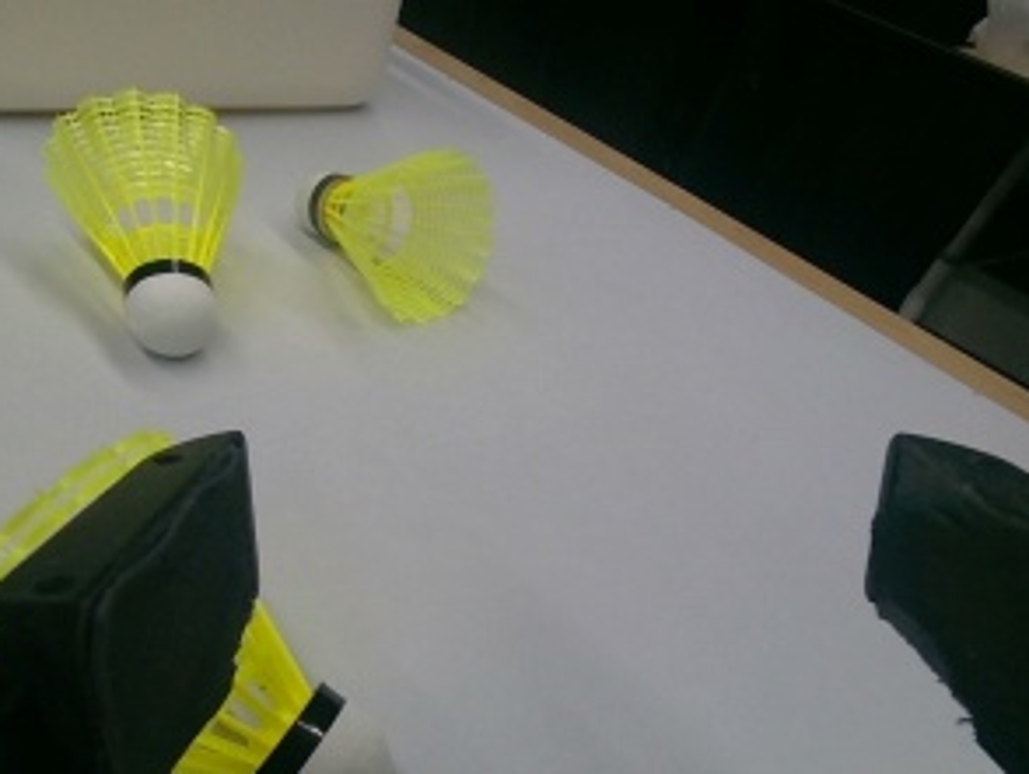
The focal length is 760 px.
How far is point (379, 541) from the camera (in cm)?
20.8
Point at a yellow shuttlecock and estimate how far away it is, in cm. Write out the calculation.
Location: (138, 148)
Edge pixels: (98, 248), (239, 171)
Span in pixels = sqrt((239 - 98)^2 + (248 - 171)^2) = 161 px
Real span: about 5.5 cm
Distance from the camera = focal length * real span / span in pixels = 760 * 5.5 / 161 = 26.0 cm
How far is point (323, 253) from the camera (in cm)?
31.4
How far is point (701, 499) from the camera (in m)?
0.26
